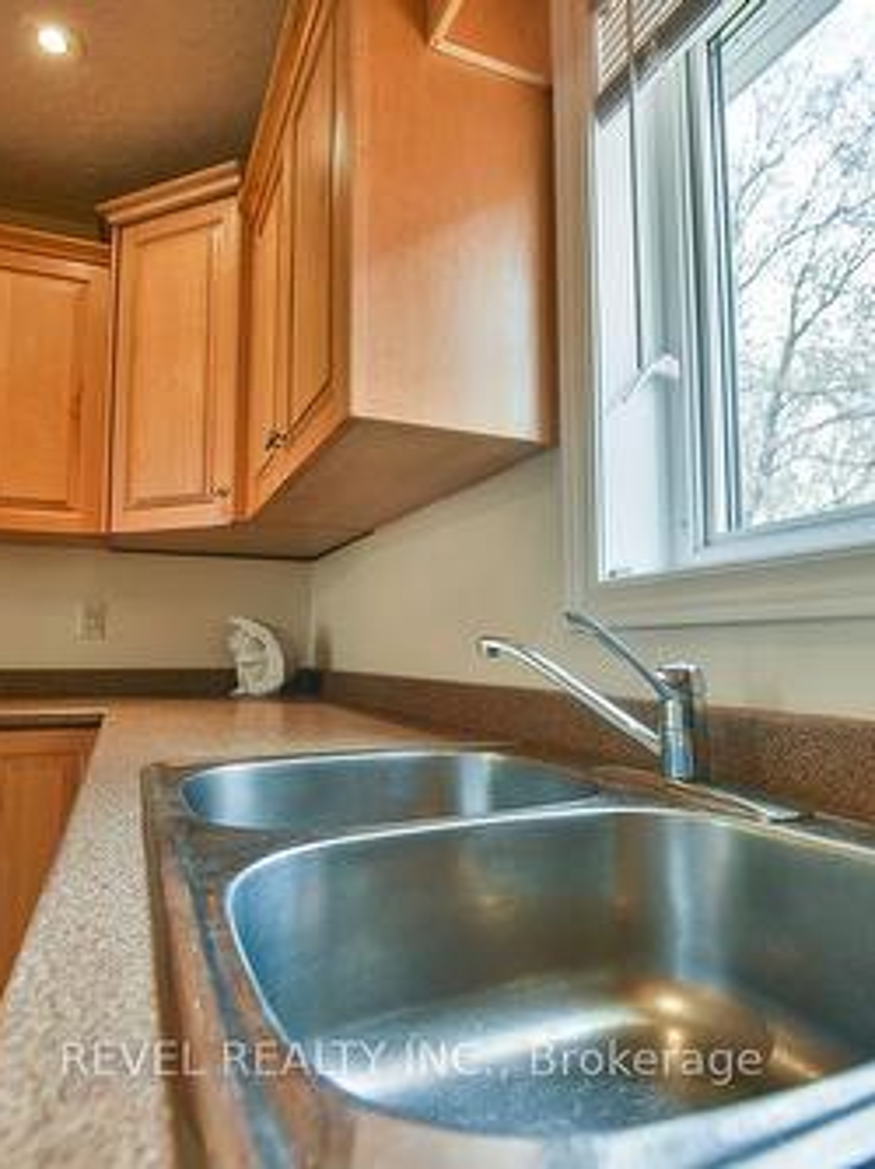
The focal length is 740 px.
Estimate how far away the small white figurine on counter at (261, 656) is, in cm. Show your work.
Opposite edges: (254, 618), (254, 697)
Physical size ~ 23.6 cm
Apparent size = 697 - 618 = 79 px
Distance from the camera = focal length * physical size / apparent size = 740 * 23.6 / 79 = 221.1 cm
